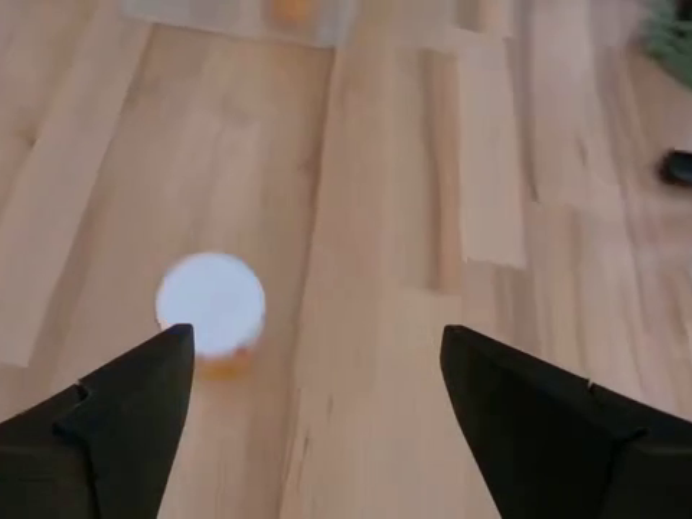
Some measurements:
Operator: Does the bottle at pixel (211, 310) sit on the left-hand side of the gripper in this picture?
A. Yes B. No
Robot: A.
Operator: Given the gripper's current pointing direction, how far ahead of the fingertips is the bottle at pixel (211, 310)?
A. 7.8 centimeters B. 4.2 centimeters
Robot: A.
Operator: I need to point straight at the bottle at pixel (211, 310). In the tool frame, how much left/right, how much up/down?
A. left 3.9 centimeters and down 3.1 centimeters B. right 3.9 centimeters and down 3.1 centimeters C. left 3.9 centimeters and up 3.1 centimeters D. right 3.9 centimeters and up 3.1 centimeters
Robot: A.
